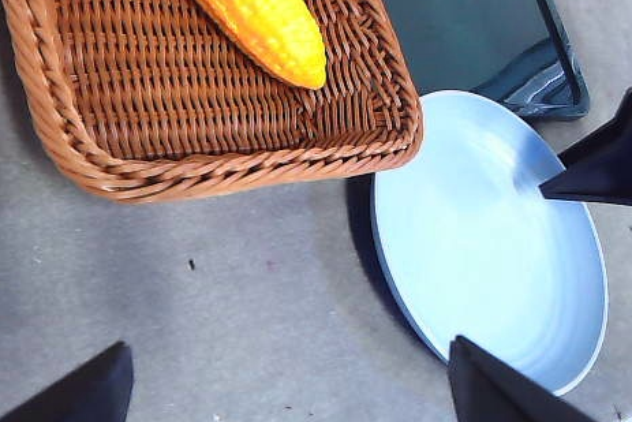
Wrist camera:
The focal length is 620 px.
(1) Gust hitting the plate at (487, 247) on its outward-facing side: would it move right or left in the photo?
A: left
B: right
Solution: A: left
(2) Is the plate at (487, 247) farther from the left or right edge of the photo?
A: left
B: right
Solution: A: left
